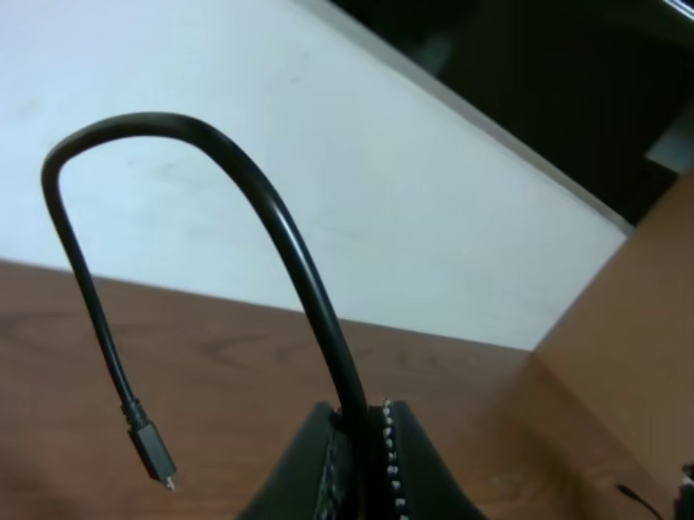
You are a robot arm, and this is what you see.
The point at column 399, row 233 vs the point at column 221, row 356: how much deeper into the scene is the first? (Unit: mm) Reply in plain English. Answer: That's about 174mm.
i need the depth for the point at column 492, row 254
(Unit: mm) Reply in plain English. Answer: That's 851mm.
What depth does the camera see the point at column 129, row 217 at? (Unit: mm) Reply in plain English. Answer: About 512mm from the camera.
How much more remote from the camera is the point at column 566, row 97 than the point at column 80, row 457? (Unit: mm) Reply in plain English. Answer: Close to 393mm.
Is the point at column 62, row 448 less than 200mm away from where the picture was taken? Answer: No.
